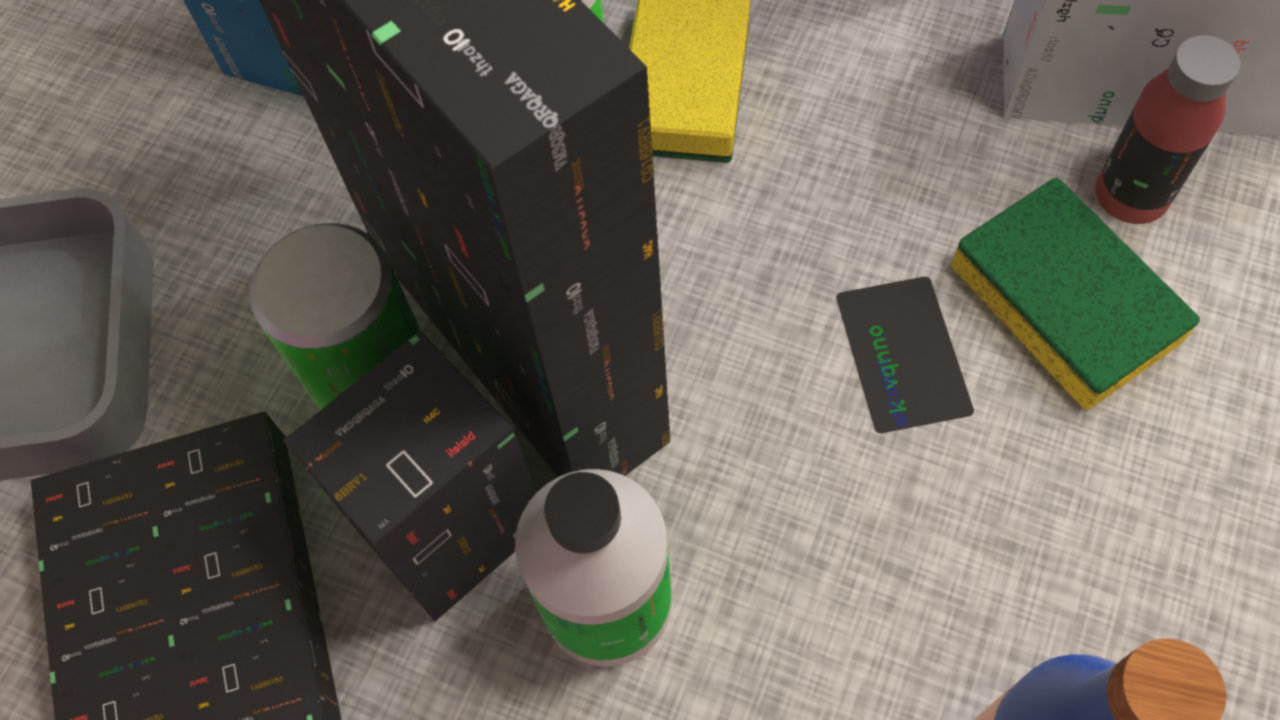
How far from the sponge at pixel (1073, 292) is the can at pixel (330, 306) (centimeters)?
About 38.1 centimeters.
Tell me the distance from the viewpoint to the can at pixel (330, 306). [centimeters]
About 57.0 centimeters.
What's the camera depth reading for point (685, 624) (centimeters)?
About 62.4 centimeters.
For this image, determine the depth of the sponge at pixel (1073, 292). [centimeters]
About 66.2 centimeters.
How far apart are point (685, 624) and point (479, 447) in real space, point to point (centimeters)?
About 16.3 centimeters.
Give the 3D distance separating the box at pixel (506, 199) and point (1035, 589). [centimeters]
About 37.3 centimeters.
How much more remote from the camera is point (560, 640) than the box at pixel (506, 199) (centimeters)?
About 20.9 centimeters.
